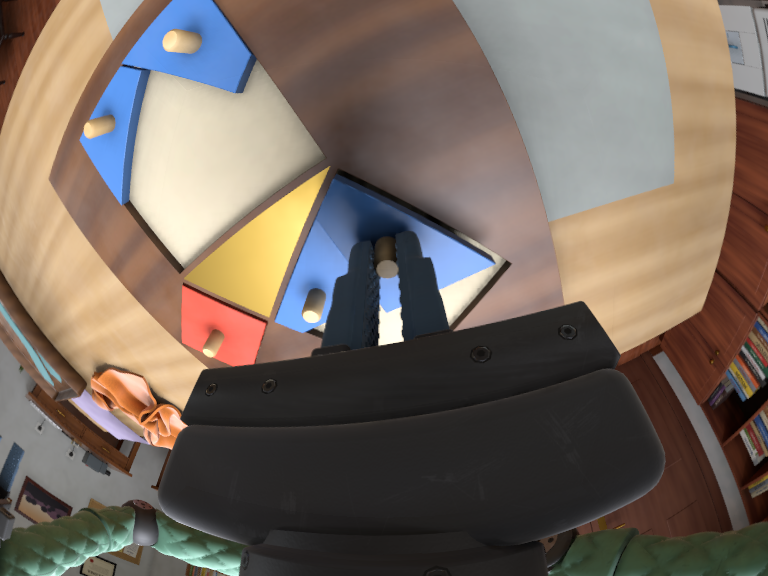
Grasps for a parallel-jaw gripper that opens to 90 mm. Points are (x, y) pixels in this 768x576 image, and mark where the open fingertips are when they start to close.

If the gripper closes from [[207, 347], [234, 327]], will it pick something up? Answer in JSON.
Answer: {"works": true}

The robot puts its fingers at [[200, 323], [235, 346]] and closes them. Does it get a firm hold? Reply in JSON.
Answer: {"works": true}

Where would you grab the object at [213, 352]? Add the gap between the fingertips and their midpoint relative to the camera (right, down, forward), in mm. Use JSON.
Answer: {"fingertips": [[197, 337], [238, 334]], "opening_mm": 47, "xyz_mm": [-143, 41, 220]}

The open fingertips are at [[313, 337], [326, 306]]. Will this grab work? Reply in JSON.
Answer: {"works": false, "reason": "finger_hits_object"}

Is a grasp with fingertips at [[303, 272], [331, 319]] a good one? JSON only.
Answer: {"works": true}

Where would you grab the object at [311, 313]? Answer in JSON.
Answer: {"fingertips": [[288, 285], [345, 307]]}

